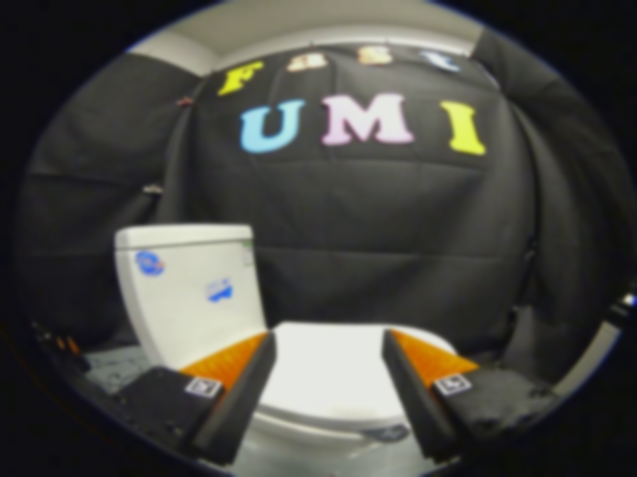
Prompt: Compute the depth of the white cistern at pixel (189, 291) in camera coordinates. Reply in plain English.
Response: The depth of the white cistern at pixel (189, 291) is 12.8 inches.

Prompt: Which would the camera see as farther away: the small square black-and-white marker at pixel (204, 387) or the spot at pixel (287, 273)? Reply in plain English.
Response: Between the small square black-and-white marker at pixel (204, 387) and the spot at pixel (287, 273), the greater distance from the camera belongs to the spot at pixel (287, 273).

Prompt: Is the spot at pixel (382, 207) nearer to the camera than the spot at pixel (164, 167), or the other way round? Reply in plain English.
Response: Comparing the spot at pixel (164, 167) with the spot at pixel (382, 207), the nearer to the camera is the spot at pixel (382, 207).

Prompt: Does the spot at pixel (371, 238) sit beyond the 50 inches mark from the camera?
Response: No.

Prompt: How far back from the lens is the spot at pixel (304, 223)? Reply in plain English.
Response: The spot at pixel (304, 223) appears at a camera distance of 30.8 inches.

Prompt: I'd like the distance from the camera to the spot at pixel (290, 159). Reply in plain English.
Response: The image puts the spot at pixel (290, 159) at a depth of 31.1 inches.

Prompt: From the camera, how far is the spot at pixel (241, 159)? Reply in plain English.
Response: The estimated depth of the spot at pixel (241, 159) from the camera is 32.9 inches.

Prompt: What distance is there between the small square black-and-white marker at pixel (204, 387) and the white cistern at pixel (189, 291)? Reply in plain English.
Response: The distance of the small square black-and-white marker at pixel (204, 387) from the white cistern at pixel (189, 291) is about 12.7 inches.

